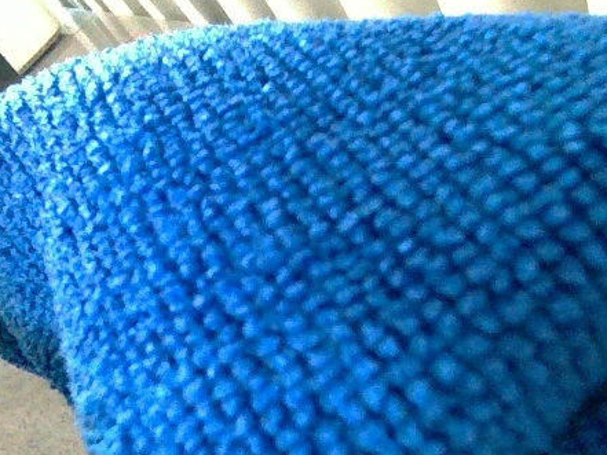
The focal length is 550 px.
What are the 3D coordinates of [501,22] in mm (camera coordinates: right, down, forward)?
(26, -27, 76)

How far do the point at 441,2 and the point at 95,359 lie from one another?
52.3cm

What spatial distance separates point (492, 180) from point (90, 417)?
0.168 ft

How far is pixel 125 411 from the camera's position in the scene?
0.06 meters

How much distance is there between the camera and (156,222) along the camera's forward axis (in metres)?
0.07

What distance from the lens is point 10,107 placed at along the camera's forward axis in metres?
0.08

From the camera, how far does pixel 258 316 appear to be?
0.06 metres

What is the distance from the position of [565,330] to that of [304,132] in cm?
3.6

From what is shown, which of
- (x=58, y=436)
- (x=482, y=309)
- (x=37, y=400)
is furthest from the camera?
(x=37, y=400)

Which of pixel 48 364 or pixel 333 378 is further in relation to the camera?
pixel 48 364

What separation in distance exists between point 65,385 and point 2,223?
26 millimetres

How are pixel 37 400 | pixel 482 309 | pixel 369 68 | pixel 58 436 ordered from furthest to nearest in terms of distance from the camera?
pixel 37 400 → pixel 58 436 → pixel 369 68 → pixel 482 309

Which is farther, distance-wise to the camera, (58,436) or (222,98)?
(58,436)

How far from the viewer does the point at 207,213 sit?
6.4cm

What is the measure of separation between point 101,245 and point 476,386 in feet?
0.15

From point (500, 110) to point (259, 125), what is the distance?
0.03 metres

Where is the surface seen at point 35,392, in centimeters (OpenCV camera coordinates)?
(-28.5, 17.5, 55.5)

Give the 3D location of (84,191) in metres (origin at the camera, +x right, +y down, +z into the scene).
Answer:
(-0.028, -0.005, 0.069)

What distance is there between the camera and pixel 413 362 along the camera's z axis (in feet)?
0.17

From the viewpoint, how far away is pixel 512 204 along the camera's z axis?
5.6 centimetres

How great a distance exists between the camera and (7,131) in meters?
0.08

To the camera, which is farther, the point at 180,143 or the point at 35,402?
the point at 35,402

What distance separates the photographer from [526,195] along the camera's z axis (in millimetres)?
55
